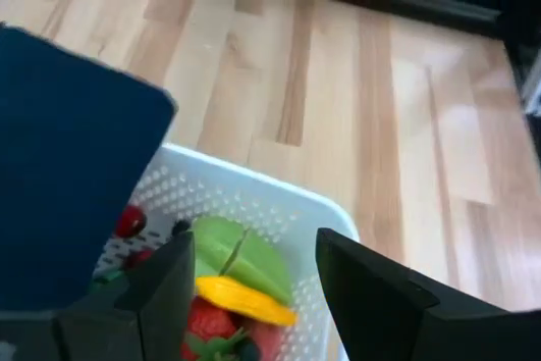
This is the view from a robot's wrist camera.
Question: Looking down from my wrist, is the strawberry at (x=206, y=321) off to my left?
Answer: Yes

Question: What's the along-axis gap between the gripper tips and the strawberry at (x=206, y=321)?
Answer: ~0.044 m

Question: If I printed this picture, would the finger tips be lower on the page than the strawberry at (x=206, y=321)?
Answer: No

